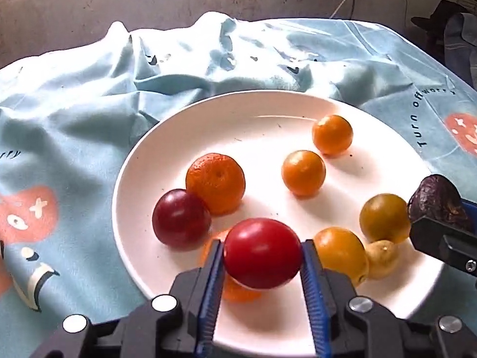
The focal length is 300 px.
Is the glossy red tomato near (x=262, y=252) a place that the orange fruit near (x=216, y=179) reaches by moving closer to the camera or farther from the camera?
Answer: closer
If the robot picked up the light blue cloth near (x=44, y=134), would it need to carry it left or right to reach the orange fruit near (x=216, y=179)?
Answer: right
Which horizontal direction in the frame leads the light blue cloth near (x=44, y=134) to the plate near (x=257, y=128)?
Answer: right
